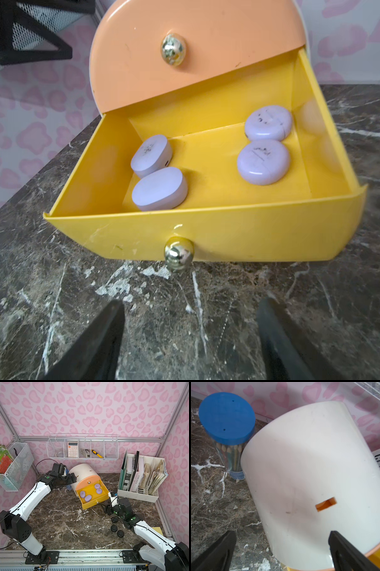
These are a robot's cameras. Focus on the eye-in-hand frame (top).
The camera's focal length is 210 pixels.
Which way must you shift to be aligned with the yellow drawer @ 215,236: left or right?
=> right
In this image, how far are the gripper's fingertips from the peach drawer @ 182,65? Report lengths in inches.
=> 7.5 inches
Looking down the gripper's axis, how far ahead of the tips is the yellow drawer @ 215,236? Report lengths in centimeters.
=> 5.6 centimeters
